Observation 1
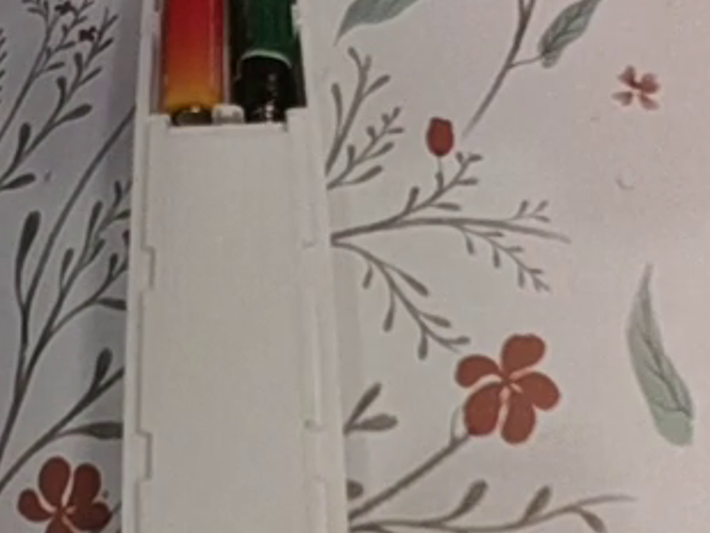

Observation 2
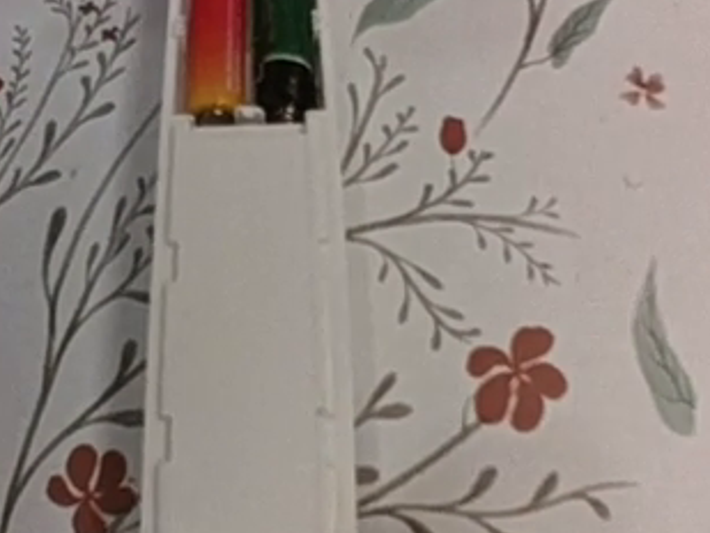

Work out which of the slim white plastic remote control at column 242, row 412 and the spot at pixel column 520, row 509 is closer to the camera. the slim white plastic remote control at column 242, row 412
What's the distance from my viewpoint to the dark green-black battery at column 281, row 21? 13.1 centimetres
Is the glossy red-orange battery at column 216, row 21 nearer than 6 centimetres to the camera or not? no
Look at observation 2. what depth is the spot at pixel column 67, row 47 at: 15.3 centimetres
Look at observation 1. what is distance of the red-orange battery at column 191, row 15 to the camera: 12.4 centimetres
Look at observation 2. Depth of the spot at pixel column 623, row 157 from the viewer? 14.9 centimetres
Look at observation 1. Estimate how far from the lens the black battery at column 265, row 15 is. 12.5 centimetres
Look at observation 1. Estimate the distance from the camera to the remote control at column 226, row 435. 9.8 centimetres
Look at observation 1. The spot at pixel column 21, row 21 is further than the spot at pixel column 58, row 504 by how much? 3.6 centimetres
